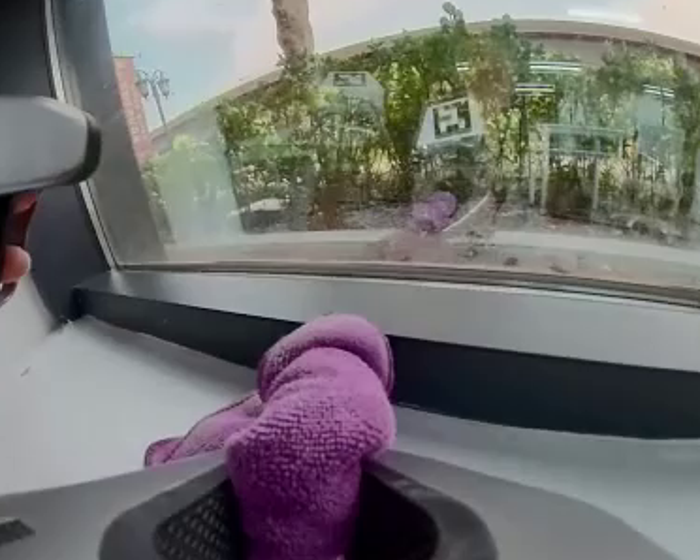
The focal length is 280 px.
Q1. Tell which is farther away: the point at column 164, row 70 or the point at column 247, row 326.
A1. the point at column 164, row 70

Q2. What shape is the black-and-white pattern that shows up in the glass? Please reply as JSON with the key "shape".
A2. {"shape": "square"}

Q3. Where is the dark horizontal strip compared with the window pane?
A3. The dark strip is under the window pane, below a lighter grey ledge.

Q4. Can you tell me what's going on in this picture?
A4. A gripper holds a crumpled purple cloth near a window, with green bushes visible outside and faint reflections on the glass.

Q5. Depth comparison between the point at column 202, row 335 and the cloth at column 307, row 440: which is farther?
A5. the point at column 202, row 335

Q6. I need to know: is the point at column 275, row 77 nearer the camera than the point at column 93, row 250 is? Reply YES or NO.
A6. YES

